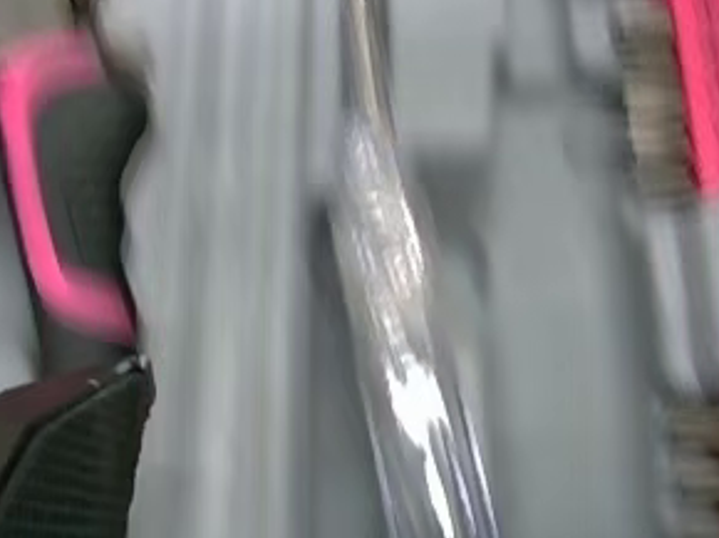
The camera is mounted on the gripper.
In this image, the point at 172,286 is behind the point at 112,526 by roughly 4.8 centimeters.
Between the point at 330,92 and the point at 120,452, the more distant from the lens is the point at 330,92.
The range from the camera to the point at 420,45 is 15.9 centimeters.
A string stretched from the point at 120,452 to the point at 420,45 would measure 9.0 centimeters.
